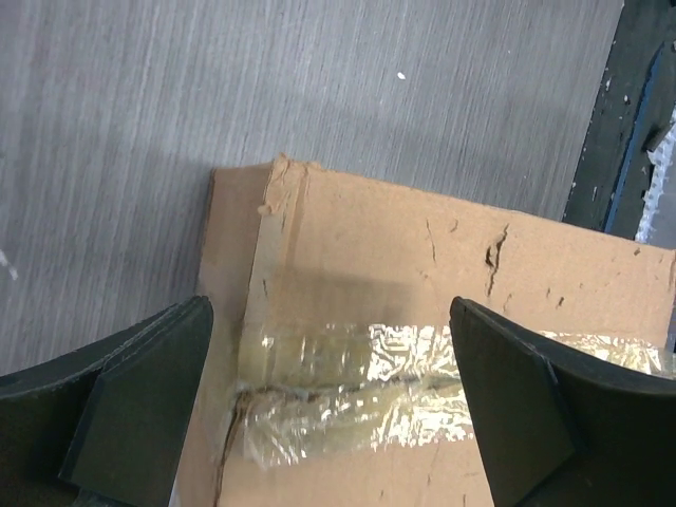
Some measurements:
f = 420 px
> Please determine how far apart the spot at pixel (289, 154) and the spot at pixel (515, 345) are.
A. 7 inches
B. 4 inches
A.
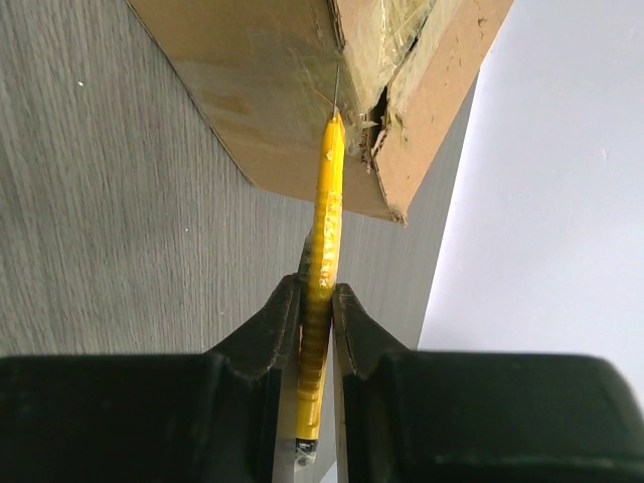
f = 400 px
> Please determine how far apart the spot at pixel (19, 324) and the spot at pixel (85, 45) are.
A. 14 inches
B. 23 inches
C. 8 inches
D. 5 inches
D.
